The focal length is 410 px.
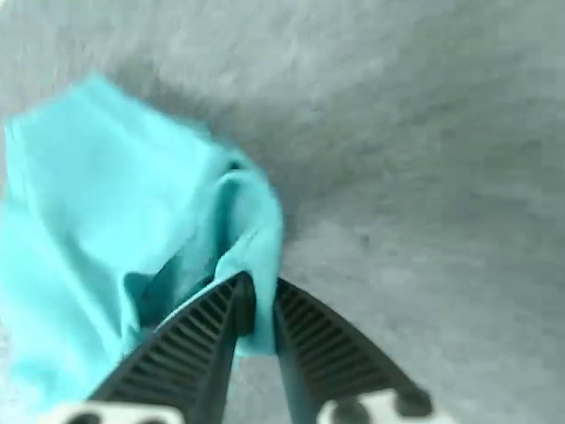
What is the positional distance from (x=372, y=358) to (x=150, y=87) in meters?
0.17

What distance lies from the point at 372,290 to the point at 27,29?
0.23m

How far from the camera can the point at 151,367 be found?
0.296ft

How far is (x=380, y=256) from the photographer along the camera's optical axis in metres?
0.17

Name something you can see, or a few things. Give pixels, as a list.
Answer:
- teal shirt (103, 212)

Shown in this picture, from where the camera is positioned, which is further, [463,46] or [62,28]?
[62,28]

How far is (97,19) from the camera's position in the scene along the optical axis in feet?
0.70

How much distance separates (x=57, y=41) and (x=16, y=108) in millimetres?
46

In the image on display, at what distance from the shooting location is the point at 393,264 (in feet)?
0.57

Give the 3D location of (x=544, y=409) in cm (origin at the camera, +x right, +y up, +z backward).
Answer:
(10.8, -8.1, -17.0)

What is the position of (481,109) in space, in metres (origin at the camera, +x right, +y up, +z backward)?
(0.077, 0.040, -0.160)

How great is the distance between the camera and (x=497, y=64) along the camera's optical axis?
0.16 metres

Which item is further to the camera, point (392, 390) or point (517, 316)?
point (517, 316)

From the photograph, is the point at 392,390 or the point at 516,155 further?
the point at 516,155

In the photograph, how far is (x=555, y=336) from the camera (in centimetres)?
16.5

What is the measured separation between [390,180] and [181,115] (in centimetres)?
10.8

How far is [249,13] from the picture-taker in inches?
7.37

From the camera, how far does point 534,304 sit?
0.542ft
